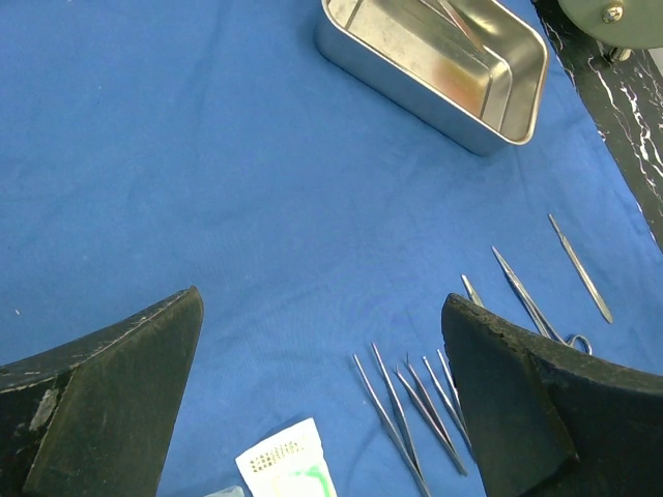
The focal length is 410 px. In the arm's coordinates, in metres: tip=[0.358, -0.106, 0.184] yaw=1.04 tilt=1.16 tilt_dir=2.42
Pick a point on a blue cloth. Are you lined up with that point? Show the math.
Blue cloth: pixel (184, 145)
Where the gripper would land, going straight down: (234, 327)
Error right in the image ≈ -0.046 m
Error up in the image ≈ 0.138 m
Image right, in the arm's axes = (cos(yaw), sin(yaw)) = (cos(1.04), sin(1.04)) = (0.506, 0.862)
Image up, in the arm's axes = (-sin(yaw), cos(yaw)) = (-0.862, 0.506)
Move = error right × image right + error up × image up = -0.046 × (0.506, 0.862) + 0.138 × (-0.862, 0.506) = (-0.142, 0.030) m
New position = tip + move = (0.358, -0.106) + (-0.142, 0.030) = (0.216, -0.076) m
Length of the move = √((-0.142)² + 0.030²) = 0.145 m
Lined up (within 0.02 m)? 0.145 ≥ 0.02, so no
